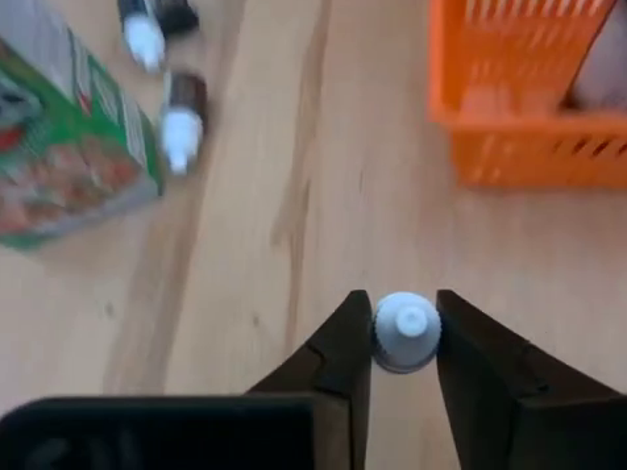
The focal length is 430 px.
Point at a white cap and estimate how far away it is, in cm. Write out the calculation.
Location: (406, 323)
Opposite edges: (407, 292), (407, 371)
Apparent size = 371 − 292 = 79 px
Real size ≈ 1.7 cm
Depth = focal length × real size / apparent size = 430 × 1.7 / 79 = 9.3 cm
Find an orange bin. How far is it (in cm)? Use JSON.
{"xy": [509, 41], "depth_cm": 19.8}
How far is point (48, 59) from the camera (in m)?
0.13
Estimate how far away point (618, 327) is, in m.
0.15
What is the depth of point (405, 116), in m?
0.19
